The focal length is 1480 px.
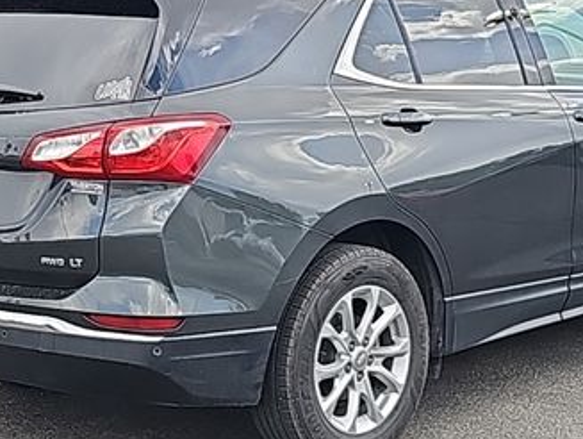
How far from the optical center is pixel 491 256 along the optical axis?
5.44 metres

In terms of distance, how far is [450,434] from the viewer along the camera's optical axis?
535cm

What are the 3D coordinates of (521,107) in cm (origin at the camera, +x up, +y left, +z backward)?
(42, -87, -558)

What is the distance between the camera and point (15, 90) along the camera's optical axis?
4761mm

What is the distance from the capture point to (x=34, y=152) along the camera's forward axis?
4532 mm

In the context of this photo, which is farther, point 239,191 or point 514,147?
point 514,147

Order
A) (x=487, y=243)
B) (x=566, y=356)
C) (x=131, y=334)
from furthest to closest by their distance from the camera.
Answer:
(x=566, y=356) → (x=487, y=243) → (x=131, y=334)

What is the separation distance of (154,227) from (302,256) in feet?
1.75

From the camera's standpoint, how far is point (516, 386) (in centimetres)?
595

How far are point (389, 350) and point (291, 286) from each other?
58 cm

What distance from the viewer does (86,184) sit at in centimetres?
448

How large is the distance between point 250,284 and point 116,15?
98 cm

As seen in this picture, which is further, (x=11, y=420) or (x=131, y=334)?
(x=11, y=420)

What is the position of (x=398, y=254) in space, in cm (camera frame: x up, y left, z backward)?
(-12, -38, -524)

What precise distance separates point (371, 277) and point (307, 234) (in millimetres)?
349

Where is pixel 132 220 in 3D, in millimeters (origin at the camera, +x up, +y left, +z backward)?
(-3, 474, -4428)

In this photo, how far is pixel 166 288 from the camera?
14.6ft

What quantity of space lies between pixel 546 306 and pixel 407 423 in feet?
2.86

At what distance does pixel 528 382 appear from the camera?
6.01 m

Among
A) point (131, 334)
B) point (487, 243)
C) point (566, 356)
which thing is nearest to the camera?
point (131, 334)

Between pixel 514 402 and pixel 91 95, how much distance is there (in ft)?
7.12

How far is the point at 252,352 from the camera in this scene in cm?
460

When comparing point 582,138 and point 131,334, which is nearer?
point 131,334
